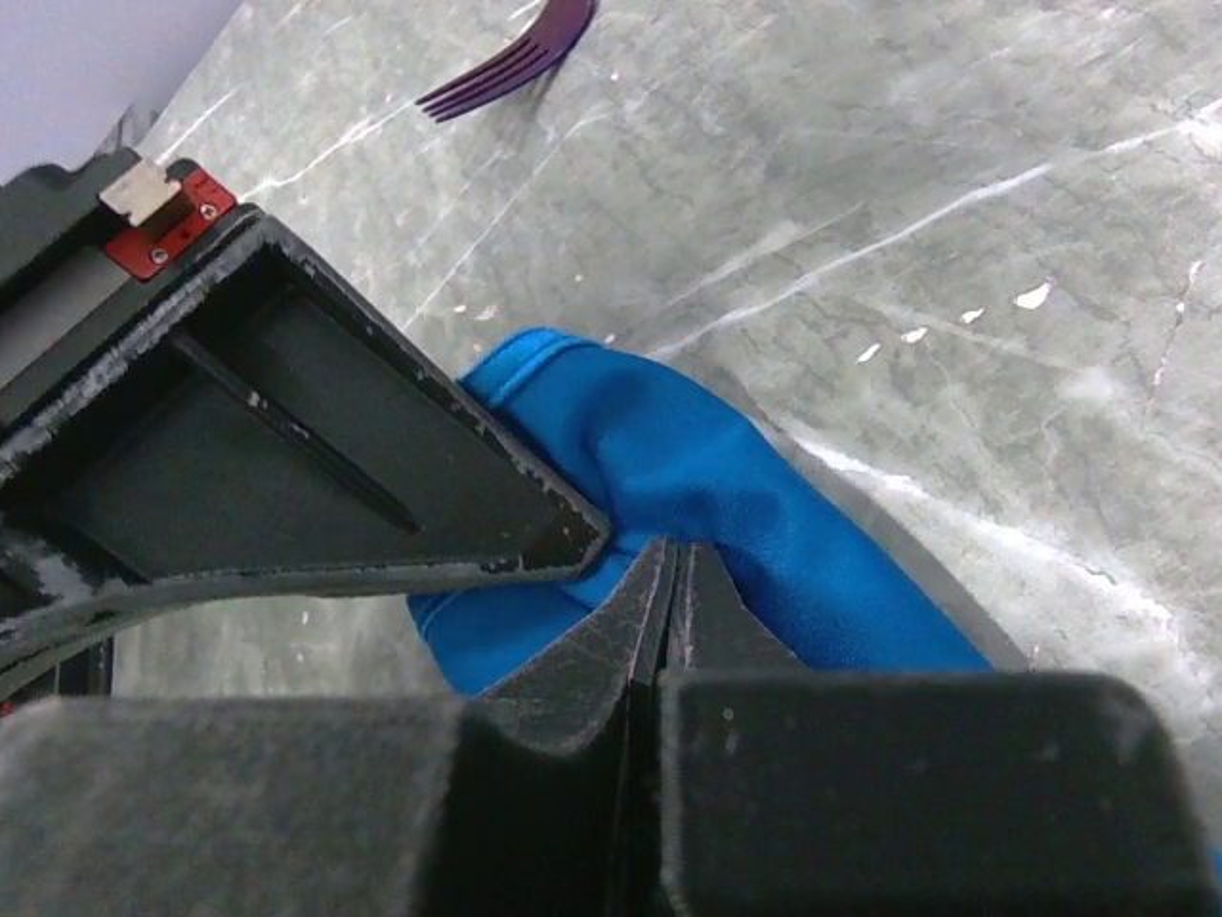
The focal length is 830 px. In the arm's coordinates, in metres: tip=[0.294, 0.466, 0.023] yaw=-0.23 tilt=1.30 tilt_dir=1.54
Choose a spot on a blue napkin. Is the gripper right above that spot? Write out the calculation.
Blue napkin: pixel (653, 447)
Going straight down, the gripper lands at: (724, 571)
Offset right in the image ~ -0.004 m
Offset up in the image ~ 0.021 m
Image right, in the arm's axes = (cos(yaw), sin(yaw)) = (cos(-0.23), sin(-0.23)) = (0.974, -0.228)
Image up, in the arm's axes = (-sin(yaw), cos(yaw)) = (0.228, 0.974)
Move = offset right * image right + offset up * image up = -0.004 * (0.974, -0.228) + 0.021 * (0.228, 0.974) = (0.001, 0.021) m
Target = tip + move = (0.294, 0.466) + (0.001, 0.021) = (0.295, 0.487) m
Distance to move = sqrt(0.001**2 + 0.021**2) = 0.021 m
Lined up (within 0.02 m)? 0.021 >= 0.02, so no
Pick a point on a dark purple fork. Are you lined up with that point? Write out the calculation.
Dark purple fork: pixel (543, 46)
Going straight down, the gripper lands at: (724, 571)
Offset right in the image ~ -0.058 m
Offset up in the image ~ 0.160 m
Image right, in the arm's axes = (cos(yaw), sin(yaw)) = (cos(-0.23), sin(-0.23)) = (0.974, -0.228)
Image up, in the arm's axes = (-sin(yaw), cos(yaw)) = (0.228, 0.974)
Move = offset right * image right + offset up * image up = -0.058 * (0.974, -0.228) + 0.160 * (0.228, 0.974) = (-0.020, 0.169) m
Target = tip + move = (0.294, 0.466) + (-0.020, 0.169) = (0.274, 0.635) m
Distance to move = sqrt((-0.020)**2 + 0.169**2) = 0.170 m
Lined up (within 0.02 m)? 0.170 >= 0.02, so no
